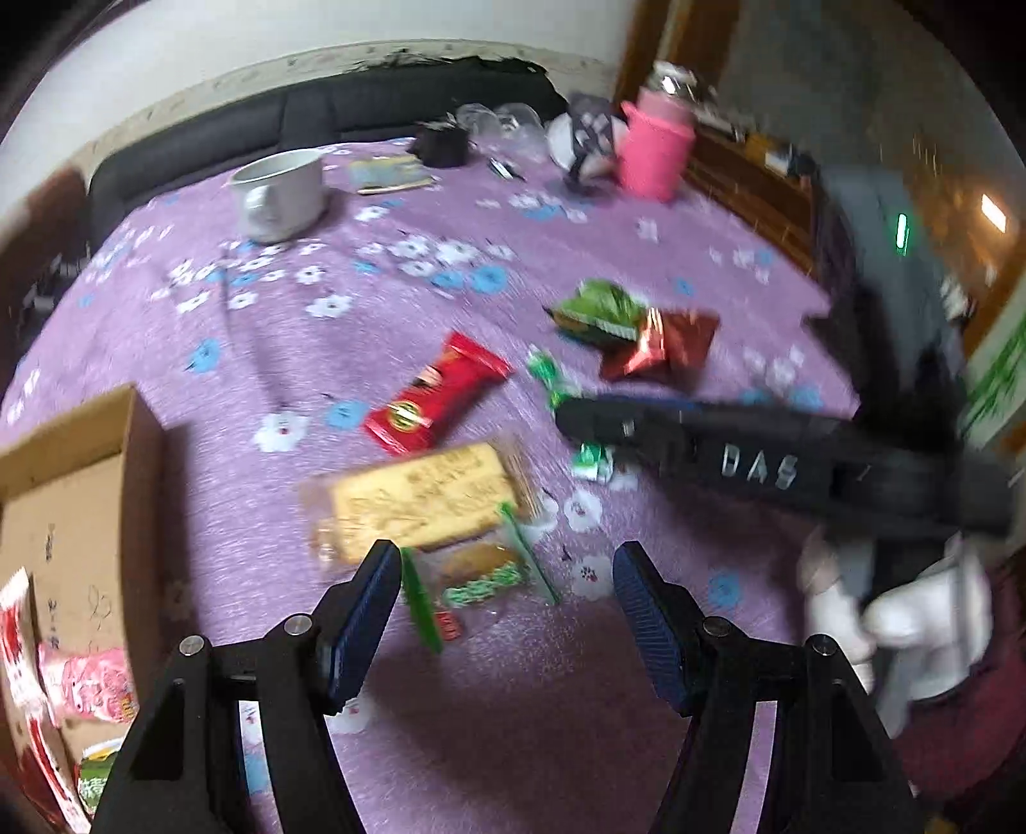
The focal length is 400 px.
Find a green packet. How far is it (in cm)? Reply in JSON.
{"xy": [603, 317], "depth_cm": 19.3}
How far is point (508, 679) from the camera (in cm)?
11.9
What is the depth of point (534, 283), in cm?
24.5
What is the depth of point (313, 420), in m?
0.166
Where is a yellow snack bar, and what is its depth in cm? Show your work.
Pixel: (436, 499)
Endpoints: (336, 525), (512, 480)
Span in pixels = sqrt((512 - 336)^2 + (525 - 480)^2) = 182 px
True span: about 7.1 cm
Depth = focal length * true span / span in pixels = 400 * 7.1 / 182 = 15.6 cm
